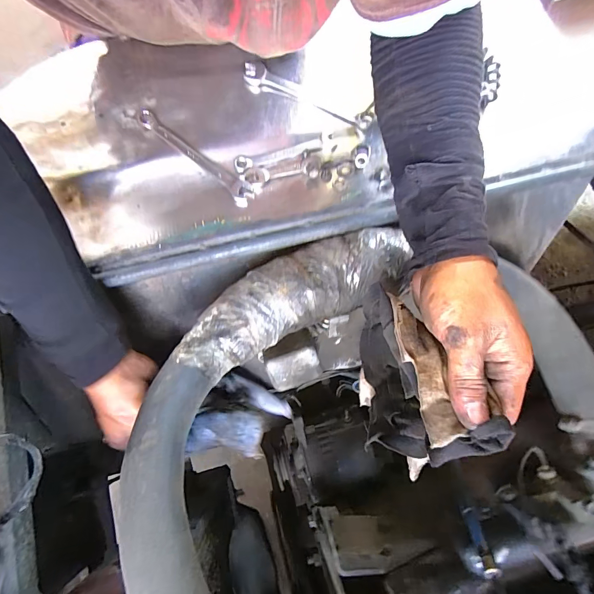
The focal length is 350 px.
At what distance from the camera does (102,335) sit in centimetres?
33.3

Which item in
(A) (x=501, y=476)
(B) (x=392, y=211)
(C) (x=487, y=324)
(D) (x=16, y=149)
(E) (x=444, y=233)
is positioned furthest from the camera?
(A) (x=501, y=476)

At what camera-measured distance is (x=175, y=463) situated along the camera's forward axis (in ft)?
0.937

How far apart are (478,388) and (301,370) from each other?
222 millimetres

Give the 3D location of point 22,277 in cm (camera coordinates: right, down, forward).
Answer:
(-22.1, -1.5, 28.4)

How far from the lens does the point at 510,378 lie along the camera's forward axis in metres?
0.240

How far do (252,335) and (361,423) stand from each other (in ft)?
0.973

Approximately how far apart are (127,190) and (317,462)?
1.485 feet

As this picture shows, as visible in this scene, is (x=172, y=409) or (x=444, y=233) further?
(x=172, y=409)

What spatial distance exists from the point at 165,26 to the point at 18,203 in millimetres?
205

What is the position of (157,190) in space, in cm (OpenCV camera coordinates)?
(-15.8, -12.1, 40.0)

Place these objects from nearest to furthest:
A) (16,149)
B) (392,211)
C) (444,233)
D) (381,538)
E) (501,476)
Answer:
1. (444,233)
2. (16,149)
3. (392,211)
4. (501,476)
5. (381,538)

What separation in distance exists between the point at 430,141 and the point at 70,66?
2.116 feet

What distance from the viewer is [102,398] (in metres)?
0.340

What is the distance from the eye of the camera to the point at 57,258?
298 mm

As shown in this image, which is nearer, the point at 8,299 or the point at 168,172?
the point at 8,299

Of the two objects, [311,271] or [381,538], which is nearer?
[311,271]

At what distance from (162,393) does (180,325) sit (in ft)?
0.496

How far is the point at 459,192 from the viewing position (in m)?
0.256

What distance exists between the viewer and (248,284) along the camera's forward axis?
1.187 feet

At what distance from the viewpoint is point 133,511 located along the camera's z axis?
26.0cm

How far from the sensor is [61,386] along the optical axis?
0.452 meters

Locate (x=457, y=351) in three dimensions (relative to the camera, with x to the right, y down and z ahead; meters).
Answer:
(0.106, 0.036, 0.234)
